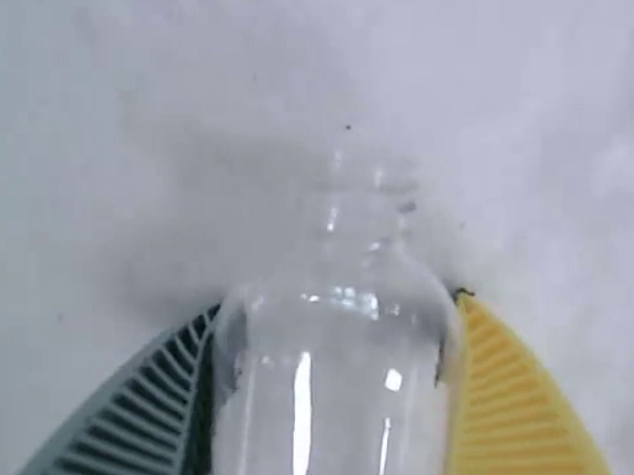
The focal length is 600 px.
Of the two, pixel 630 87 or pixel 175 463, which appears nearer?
pixel 175 463

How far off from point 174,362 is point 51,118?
52 mm

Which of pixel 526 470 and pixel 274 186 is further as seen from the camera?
pixel 274 186

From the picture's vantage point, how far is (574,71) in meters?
0.12

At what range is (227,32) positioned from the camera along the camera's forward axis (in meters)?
0.11

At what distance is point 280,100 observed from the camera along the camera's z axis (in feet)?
0.38

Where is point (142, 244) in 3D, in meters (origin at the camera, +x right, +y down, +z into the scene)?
(-0.035, 0.001, 0.119)

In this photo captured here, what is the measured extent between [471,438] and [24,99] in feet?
0.33

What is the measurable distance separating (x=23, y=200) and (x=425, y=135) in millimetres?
80

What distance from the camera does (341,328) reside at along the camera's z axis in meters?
0.13

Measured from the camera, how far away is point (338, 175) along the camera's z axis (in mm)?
119

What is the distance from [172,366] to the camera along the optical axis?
0.11 m

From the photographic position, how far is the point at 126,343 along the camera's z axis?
0.12 meters

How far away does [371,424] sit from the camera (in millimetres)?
137

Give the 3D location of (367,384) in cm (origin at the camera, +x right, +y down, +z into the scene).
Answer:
(1.1, 3.3, 13.5)

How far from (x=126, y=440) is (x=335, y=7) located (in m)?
0.08

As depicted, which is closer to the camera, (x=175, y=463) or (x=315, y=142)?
(x=175, y=463)

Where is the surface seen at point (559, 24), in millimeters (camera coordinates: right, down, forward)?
(46, -40, 114)

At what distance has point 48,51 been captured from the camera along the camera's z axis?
112 millimetres

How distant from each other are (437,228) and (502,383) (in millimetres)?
32

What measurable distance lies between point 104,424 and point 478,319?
0.07 m
